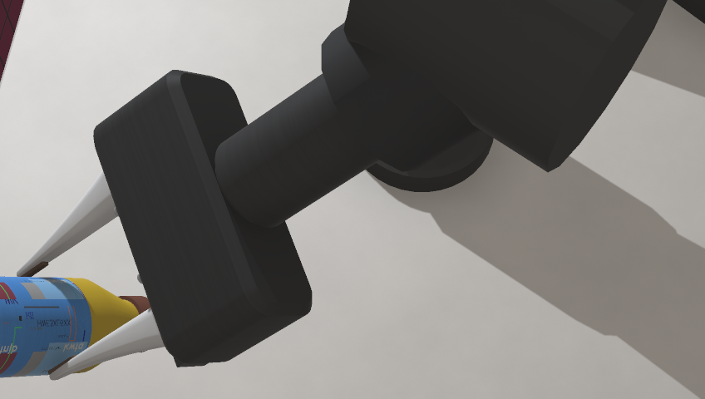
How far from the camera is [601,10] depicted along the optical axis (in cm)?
56.1

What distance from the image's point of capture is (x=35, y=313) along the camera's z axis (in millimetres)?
721

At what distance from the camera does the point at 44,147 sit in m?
1.205

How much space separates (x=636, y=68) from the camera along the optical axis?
48.70 inches

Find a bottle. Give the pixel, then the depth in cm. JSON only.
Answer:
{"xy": [56, 321], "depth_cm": 73.1}

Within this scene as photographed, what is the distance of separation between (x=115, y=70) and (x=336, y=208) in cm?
21.5

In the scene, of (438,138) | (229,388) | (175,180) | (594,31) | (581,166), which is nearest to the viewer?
(594,31)

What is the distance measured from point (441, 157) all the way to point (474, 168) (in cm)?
3.4

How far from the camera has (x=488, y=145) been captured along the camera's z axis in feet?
3.869

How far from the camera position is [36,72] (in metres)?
1.231

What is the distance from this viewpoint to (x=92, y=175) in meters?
1.195

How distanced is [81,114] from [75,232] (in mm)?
499

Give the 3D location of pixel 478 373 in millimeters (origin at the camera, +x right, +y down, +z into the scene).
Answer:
(93, 129, 1134)

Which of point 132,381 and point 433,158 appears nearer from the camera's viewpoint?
point 433,158

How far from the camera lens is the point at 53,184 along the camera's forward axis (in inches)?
46.93

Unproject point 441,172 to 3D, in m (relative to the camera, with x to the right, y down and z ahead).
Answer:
(0.068, -0.020, 1.163)

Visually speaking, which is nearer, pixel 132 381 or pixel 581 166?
pixel 132 381

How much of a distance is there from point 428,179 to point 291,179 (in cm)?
52.5
